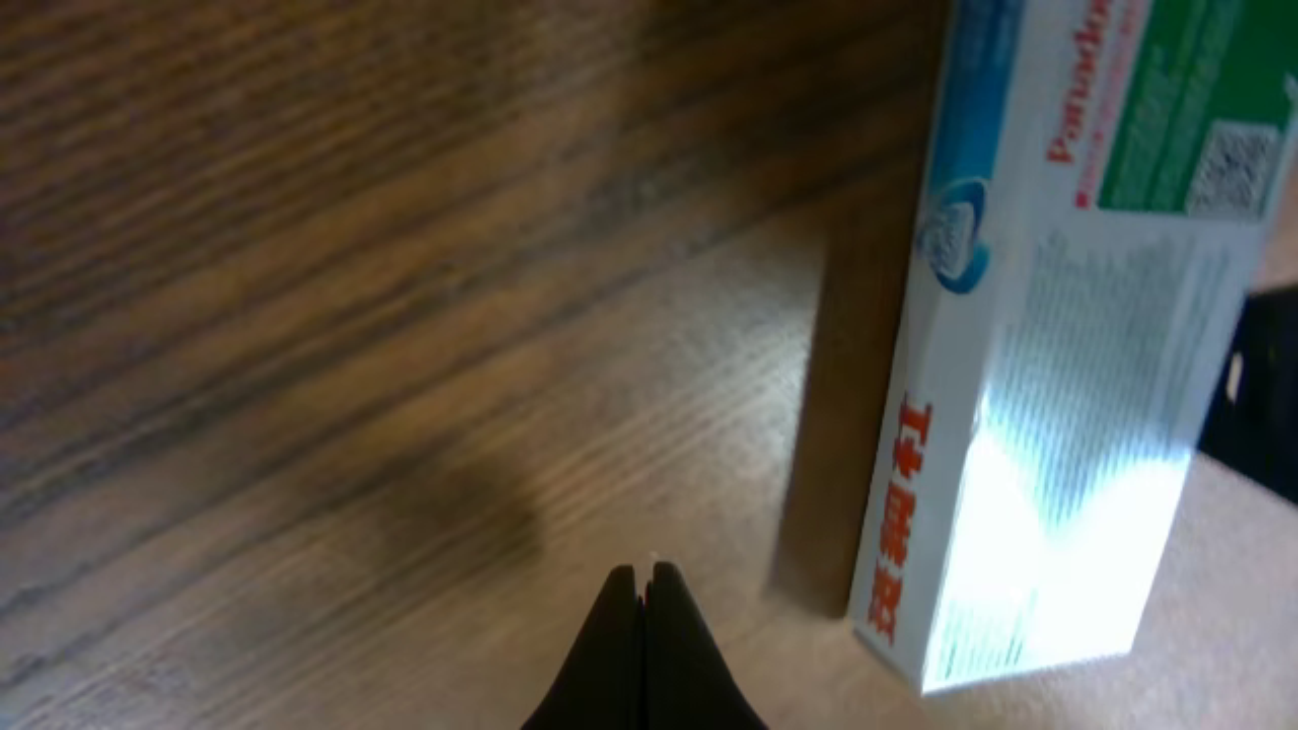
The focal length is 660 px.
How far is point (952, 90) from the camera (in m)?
0.10
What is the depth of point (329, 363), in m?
0.09
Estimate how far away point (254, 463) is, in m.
0.09
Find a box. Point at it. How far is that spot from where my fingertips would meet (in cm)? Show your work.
Where the fingertips would meet: at (643, 599), depth ≈ 9.5 cm
Box: at (1055, 386), depth ≈ 10.6 cm
Forward = object depth - fingertip depth = 10.6 - 9.5 = 1.1 cm
Right of the fingertips ≈ 6.7 cm
Down from the fingertips ≈ -3.0 cm
Distance = sqrt(forward^2 + right^2 + down^2) = sqrt(1.1^2 + 6.7^2 + (-3.0)^2) = 7.4 cm
